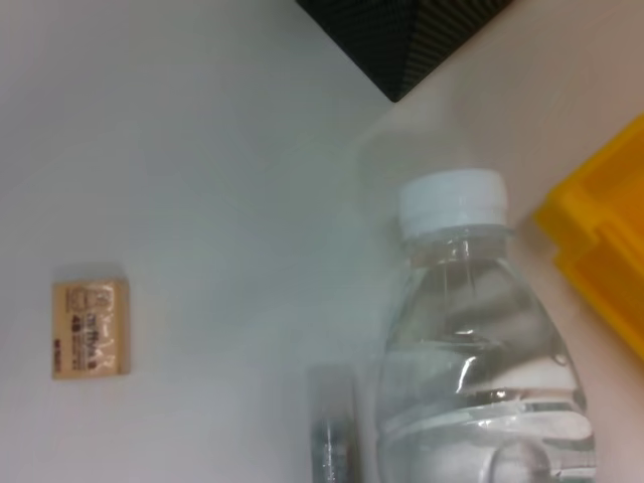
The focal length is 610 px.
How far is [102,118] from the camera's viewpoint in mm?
221

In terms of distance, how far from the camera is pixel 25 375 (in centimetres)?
20.6

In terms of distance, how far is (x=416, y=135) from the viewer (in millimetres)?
219

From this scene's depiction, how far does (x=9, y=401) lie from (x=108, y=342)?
0.129 feet

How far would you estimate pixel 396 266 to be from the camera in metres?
0.211

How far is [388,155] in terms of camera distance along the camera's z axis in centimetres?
21.8

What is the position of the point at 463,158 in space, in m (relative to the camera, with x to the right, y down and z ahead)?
(0.048, -0.030, 0.217)

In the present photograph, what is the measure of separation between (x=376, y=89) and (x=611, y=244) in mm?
119

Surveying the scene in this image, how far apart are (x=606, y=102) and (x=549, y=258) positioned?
6.1 centimetres

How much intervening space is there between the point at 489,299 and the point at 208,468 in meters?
0.105

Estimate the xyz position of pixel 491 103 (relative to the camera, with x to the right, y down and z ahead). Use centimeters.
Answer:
(5.9, -5.0, 22.0)

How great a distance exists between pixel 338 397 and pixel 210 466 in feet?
0.154

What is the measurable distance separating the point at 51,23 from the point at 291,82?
0.301 feet

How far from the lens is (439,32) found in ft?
0.625

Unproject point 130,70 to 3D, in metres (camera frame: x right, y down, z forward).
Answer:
(-0.072, -0.063, 0.224)

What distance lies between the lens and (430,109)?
8.68 inches

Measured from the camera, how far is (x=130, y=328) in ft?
0.682

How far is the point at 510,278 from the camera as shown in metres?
0.185
